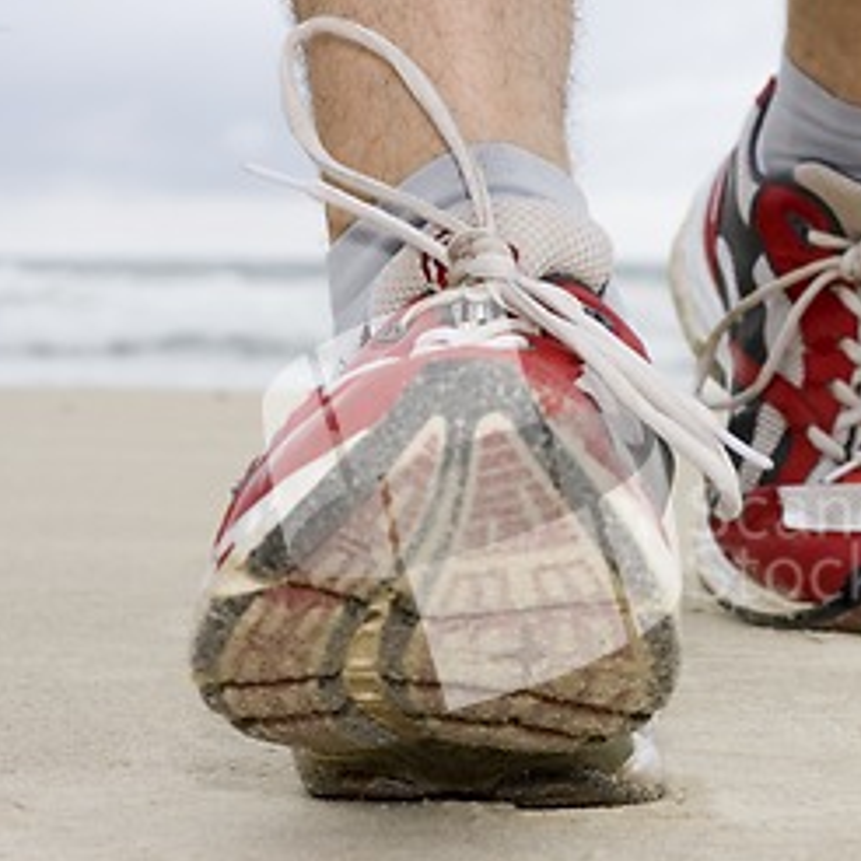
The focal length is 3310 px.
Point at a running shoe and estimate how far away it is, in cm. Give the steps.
Pixel: (460, 516)
Opposite edges: (432, 89), (453, 796)
Apparent size = sqrt((453 - 432)^2 + (796 - 89)^2) = 707 px
True size: about 17.0 cm
Depth = focal length * true size / apparent size = 3310 * 17.0 / 707 = 79.6 cm
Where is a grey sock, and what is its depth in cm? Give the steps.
Pixel: (446, 194)
Opposite edges: (330, 281), (544, 159)
Apparent size = sqrt((544 - 330)^2 + (281 - 159)^2) = 246 px
True size: about 6.9 cm
Depth = focal length * true size / apparent size = 3310 * 6.9 / 246 = 92.8 cm
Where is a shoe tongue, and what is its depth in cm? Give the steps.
Pixel: (530, 243)
Opposite edges: (376, 285), (603, 232)
Apparent size = sqrt((603 - 376)^2 + (285 - 232)^2) = 233 px
True size: about 6.4 cm
Depth = focal length * true size / apparent size = 3310 * 6.4 / 233 = 90.9 cm
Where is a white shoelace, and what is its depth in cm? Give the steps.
Pixel: (491, 267)
Opposite edges: (281, 71), (740, 502)
Apparent size = sqrt((740 - 281)^2 + (502 - 71)^2) = 630 px
True size: about 16.5 cm
Depth = focal length * true size / apparent size = 3310 * 16.5 / 630 = 86.7 cm
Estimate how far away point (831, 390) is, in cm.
126.3
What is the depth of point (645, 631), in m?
0.79
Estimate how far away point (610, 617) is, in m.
0.79
